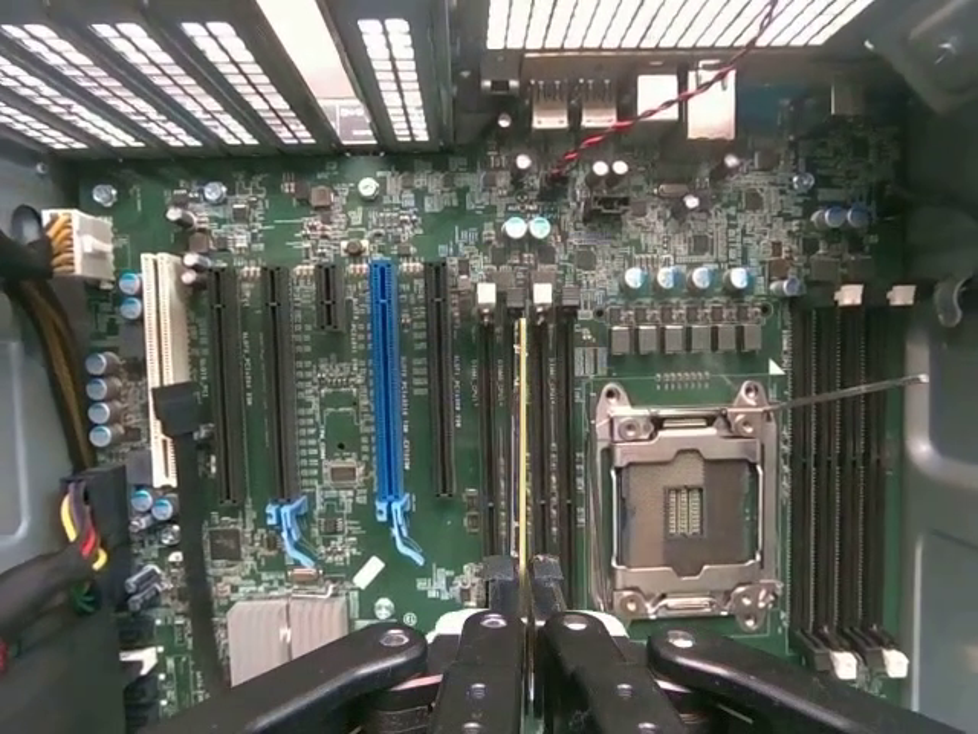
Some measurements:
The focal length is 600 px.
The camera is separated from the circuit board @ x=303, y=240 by 23.2 cm.
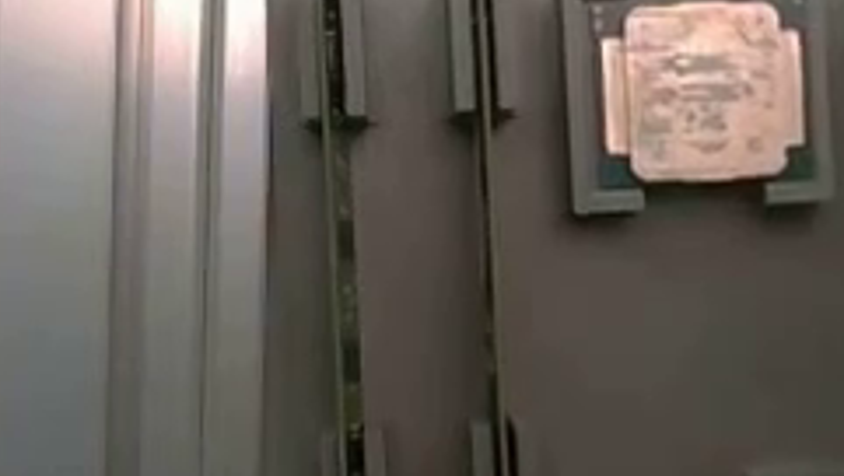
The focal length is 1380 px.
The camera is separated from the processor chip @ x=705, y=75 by 33.6 cm.
